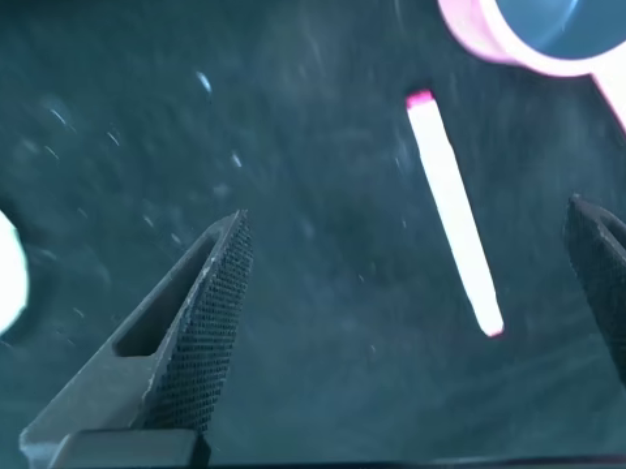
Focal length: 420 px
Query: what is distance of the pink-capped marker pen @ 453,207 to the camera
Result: 22.3 centimetres
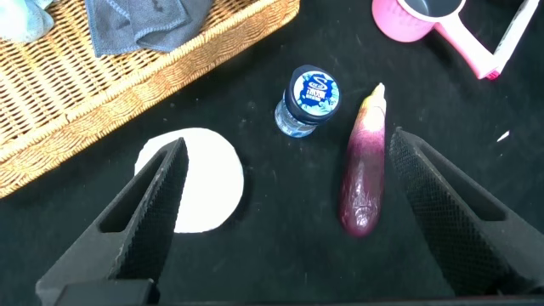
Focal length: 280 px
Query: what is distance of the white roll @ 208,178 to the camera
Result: 26.9 centimetres
